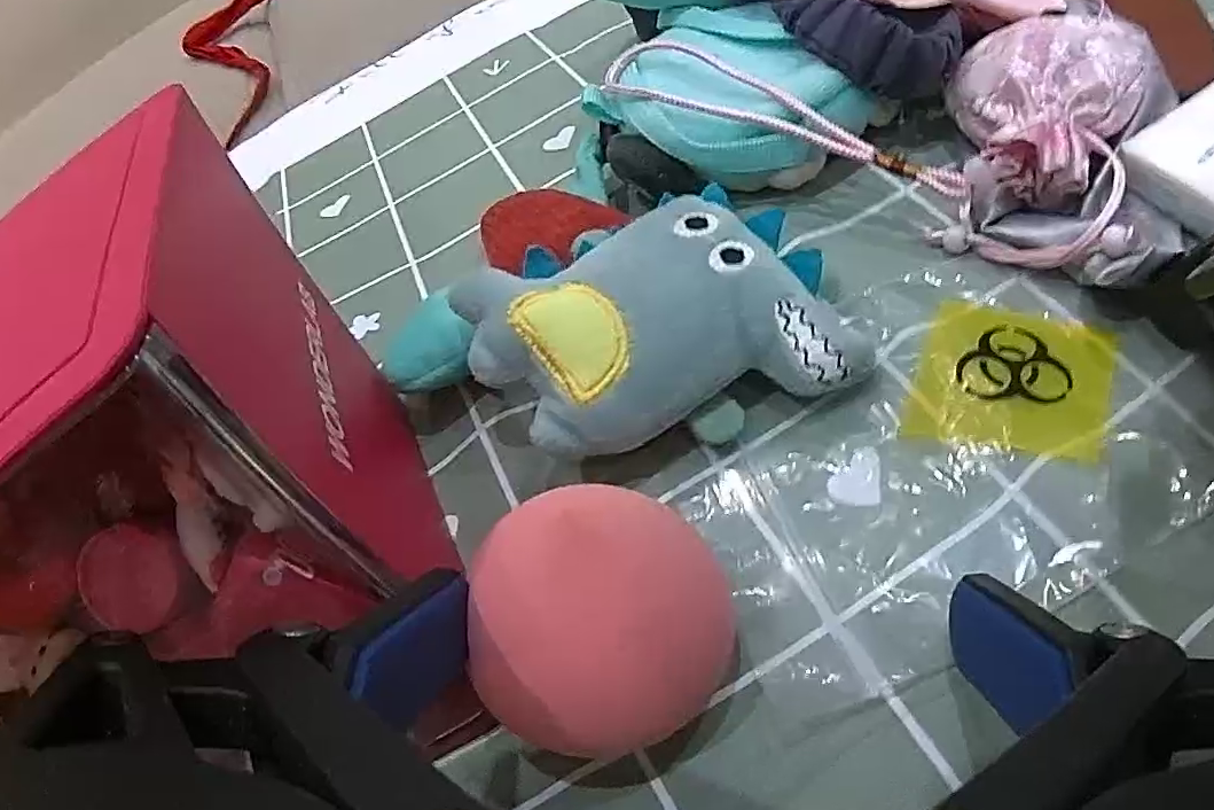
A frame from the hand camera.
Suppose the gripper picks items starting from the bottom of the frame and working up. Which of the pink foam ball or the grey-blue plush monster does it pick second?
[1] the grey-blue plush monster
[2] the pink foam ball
1
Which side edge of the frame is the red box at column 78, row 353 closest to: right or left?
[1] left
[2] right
1
